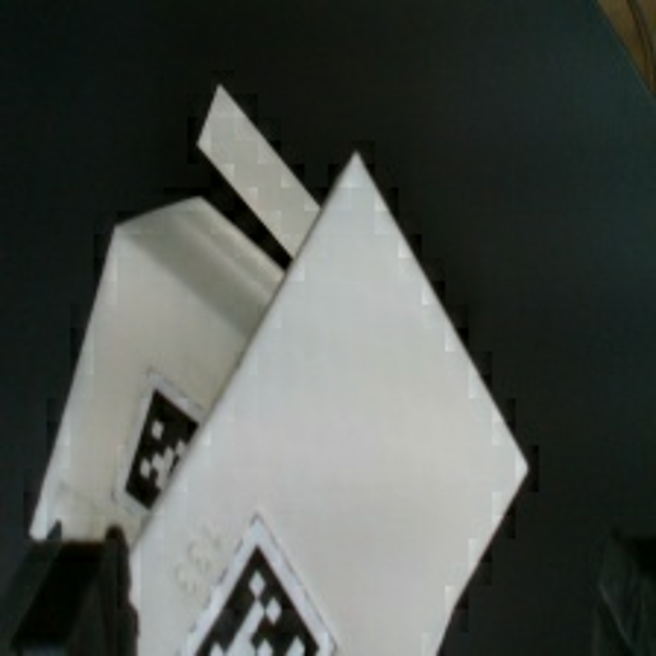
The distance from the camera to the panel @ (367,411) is 10 cm.
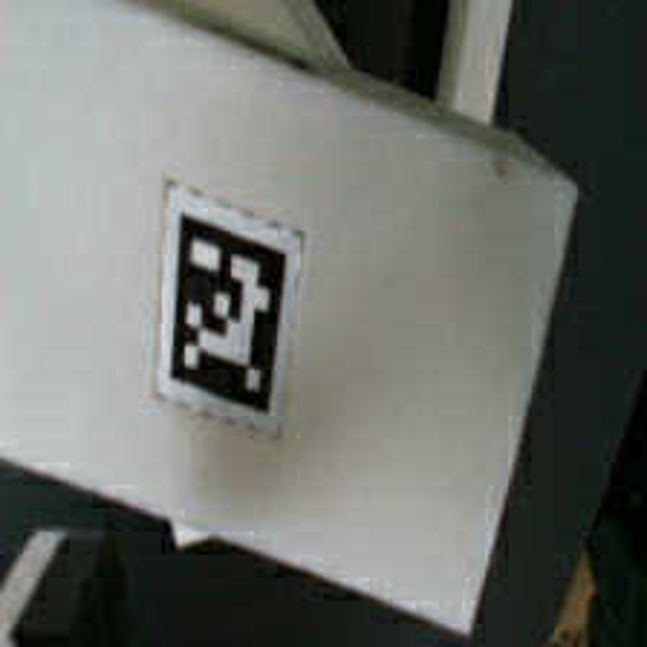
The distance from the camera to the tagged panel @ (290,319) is 9 cm.
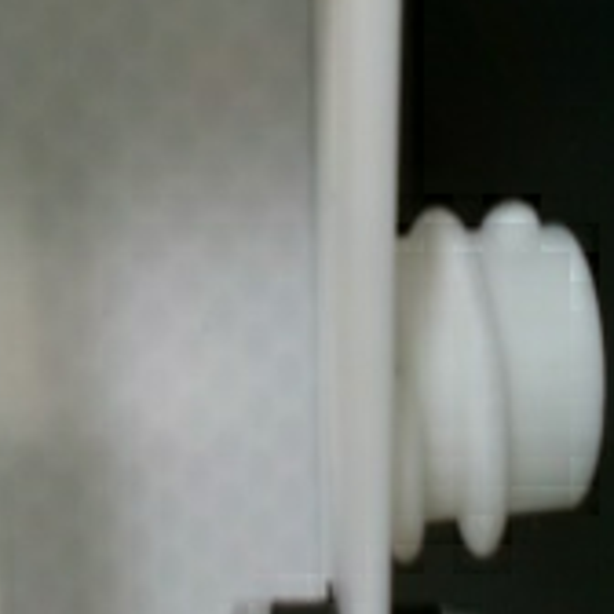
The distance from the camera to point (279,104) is 9 cm.
